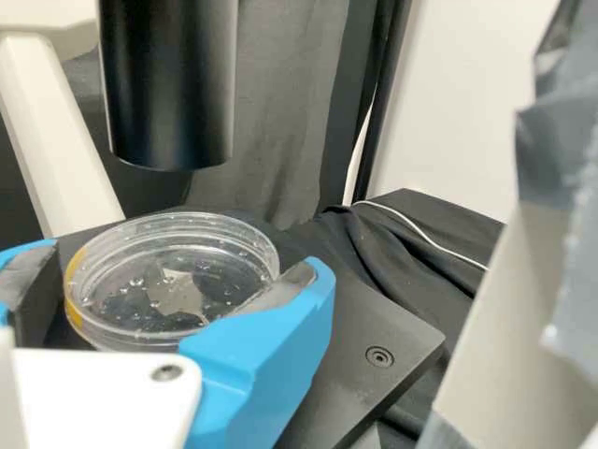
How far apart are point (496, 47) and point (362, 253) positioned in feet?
1.41

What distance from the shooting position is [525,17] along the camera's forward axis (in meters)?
0.69

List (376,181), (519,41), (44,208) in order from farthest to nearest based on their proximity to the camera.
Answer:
(376,181) > (519,41) > (44,208)

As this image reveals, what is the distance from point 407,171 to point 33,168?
79.5 cm

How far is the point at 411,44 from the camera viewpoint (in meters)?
0.84

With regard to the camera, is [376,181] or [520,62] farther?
[376,181]

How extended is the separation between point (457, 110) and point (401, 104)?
12.1cm

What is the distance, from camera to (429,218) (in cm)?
81.1

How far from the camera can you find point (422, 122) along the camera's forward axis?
871 mm

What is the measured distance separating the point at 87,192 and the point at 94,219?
0.02 m

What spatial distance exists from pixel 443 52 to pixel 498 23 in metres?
0.11

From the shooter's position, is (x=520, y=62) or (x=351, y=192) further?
(x=351, y=192)

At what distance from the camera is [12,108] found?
241 mm

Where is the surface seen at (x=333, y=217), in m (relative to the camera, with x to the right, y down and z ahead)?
(0.064, -0.012, 0.788)

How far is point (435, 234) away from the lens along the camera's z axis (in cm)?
75.9

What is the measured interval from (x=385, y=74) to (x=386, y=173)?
0.21 metres

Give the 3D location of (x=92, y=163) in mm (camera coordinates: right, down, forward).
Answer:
(-124, -37, 256)

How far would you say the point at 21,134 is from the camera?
0.24m

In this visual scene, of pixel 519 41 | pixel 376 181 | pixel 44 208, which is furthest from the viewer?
pixel 376 181

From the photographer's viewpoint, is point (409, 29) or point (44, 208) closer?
point (44, 208)

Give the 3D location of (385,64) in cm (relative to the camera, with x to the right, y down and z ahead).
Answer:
(17.7, -32.6, 86.3)

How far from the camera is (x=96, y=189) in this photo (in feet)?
0.83

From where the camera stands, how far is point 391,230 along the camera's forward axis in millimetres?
750
